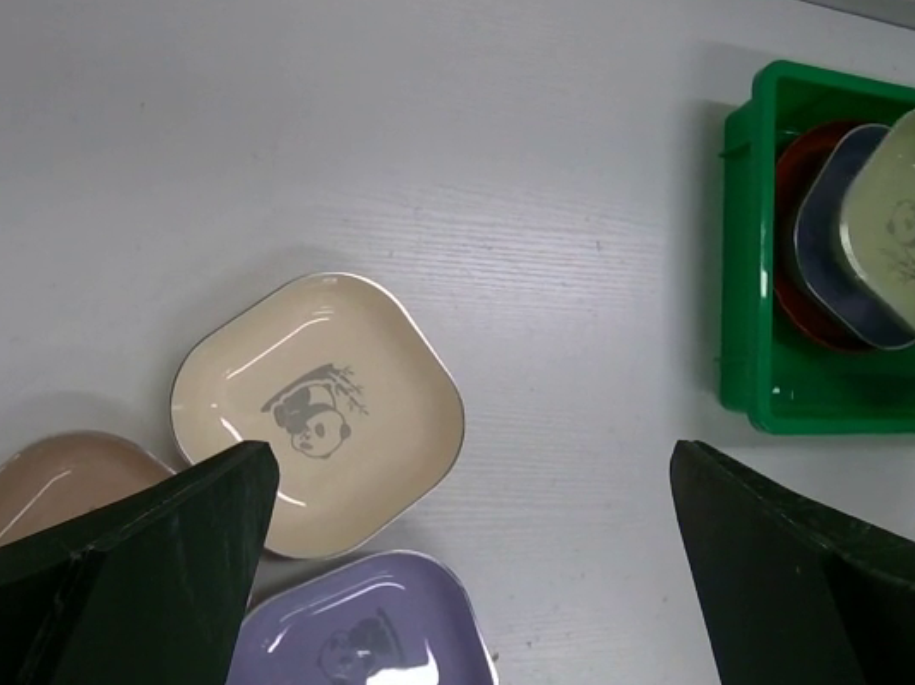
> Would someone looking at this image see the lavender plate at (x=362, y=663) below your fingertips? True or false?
true
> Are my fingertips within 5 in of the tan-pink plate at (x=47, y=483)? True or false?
false
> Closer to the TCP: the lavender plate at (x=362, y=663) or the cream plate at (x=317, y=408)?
the cream plate
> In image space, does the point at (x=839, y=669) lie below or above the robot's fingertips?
below
